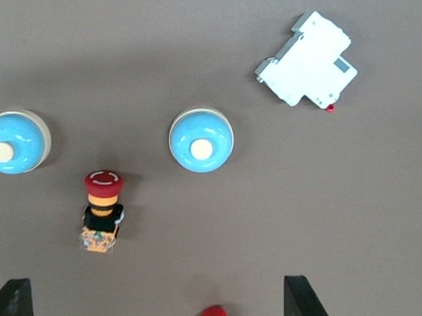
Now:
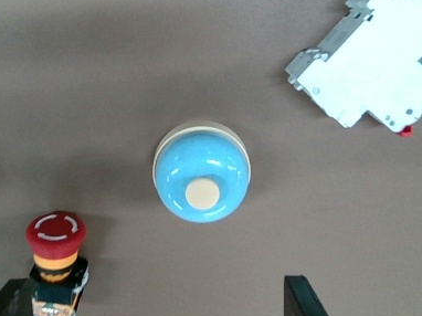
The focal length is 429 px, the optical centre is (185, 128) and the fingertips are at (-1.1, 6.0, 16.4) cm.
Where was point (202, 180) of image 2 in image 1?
[202, 140]
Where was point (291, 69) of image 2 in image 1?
[258, 71]
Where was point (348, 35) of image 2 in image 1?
[289, 48]
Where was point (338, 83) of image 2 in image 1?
[285, 77]
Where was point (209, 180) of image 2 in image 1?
[206, 141]
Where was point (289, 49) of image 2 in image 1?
[257, 58]
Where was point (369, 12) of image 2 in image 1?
[301, 34]
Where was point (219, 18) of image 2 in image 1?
[211, 39]
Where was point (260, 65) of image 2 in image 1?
[238, 69]
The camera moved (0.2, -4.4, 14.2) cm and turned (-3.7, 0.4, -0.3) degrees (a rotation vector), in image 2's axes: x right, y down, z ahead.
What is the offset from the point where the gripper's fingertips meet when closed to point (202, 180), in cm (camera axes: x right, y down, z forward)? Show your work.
In image 1: (202, 140)
Lens distortion: small
Without the rotation = (202, 140) rotated by (3.7, -0.4, 0.3) degrees = (199, 112)
Shift in y = 112 − 180 = -68 px
Pixels from centre = 112 − 128 = -16 px
Depth = (focal length × move down − pixels from centre × move ahead) / shift = (429 × (-4.4) − (-16) × 14.2) / (-68) = (-1887.6 − (-227.2)) / (-68) = -1660.4 / (-68) = 24.4 cm
Right of the camera = (x − centre x) × depth / focal length = (202 − 185) × 24.4 / 429 = 1.0 cm
Down from the camera = (y − centre y) × depth / focal length = (180 − 128) × 24.4 / 429 = 3.0 cm
From the fingertips = (right, down, depth) − fingertips = (1.0, 3.0, 24.4) − (-1.1, 6.0, 16.4) = (2.1, -3.0, 8.0) cm
Between the fingers? no
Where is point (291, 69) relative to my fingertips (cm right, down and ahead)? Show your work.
In image 1: (258, 71)
Lens distortion: small
Without the rotation = (258, 71) rotated by (3.7, -0.4, 0.3) degrees = (256, 43)
Shift in x = 256 − 291 = -35 px
Pixels from centre = 256 − 185 = 71 px
Depth = (focal length × move right − pixels from centre × move ahead) / shift = (429 × 0.2 − 71 × 14.2) / (-35) = (85.8 − 1008.2) / (-35) = -922.4 / (-35) = 26.4 cm
Right of the camera = (x − centre x) × depth / focal length = (291 − 185) × 26.4 / 429 = 6.5 cm
Down from the camera = (y − centre y) × depth / focal length = (69 − 128) × 26.4 / 429 = -3.6 cm
From the fingertips = (right, down, depth) − fingertips = (6.5, -3.6, 26.4) − (-1.1, 6.0, 16.4) = (7.6, -9.6, 10.0) cm
Between the fingers? no
